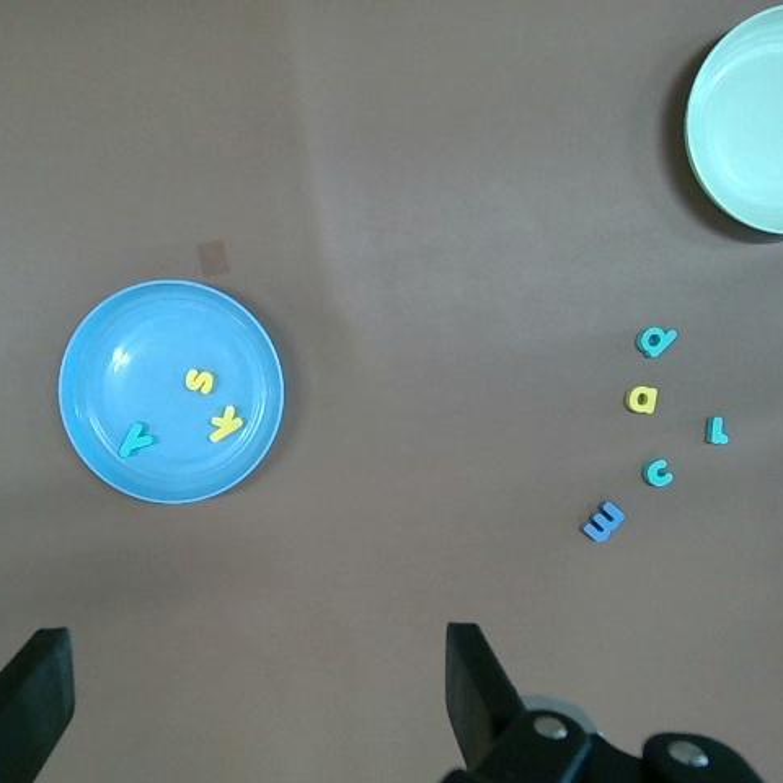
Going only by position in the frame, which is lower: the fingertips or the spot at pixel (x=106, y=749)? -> The spot at pixel (x=106, y=749).
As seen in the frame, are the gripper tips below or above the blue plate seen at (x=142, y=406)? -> Below.
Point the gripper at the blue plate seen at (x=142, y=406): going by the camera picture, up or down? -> Up.
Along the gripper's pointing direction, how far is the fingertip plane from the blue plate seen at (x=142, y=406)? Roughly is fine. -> About 16 in.
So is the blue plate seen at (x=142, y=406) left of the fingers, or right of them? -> Left.
